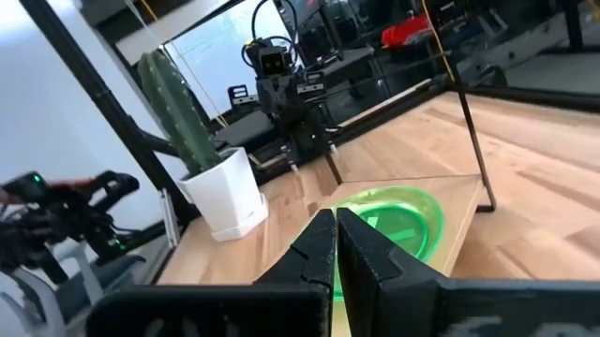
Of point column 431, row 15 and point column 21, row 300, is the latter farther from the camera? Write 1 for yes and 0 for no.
0

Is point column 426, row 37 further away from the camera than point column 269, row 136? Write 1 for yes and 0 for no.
1

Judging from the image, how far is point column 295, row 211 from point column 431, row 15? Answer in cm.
268 cm

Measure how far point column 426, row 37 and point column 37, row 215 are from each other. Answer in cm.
250 cm

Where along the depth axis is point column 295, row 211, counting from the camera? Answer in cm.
56 cm

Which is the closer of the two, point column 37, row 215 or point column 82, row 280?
Point column 37, row 215

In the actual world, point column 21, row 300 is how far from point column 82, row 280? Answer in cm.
26 cm

